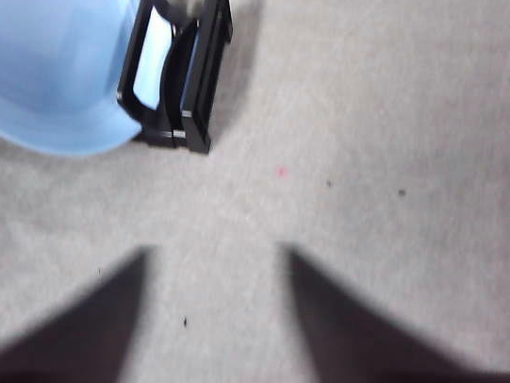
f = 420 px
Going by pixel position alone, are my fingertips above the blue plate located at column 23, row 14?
No.
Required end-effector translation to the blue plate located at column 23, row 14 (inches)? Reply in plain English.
5.3 inches left, 2.2 inches up and 8.2 inches forward.
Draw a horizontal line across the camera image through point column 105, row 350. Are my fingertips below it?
No.
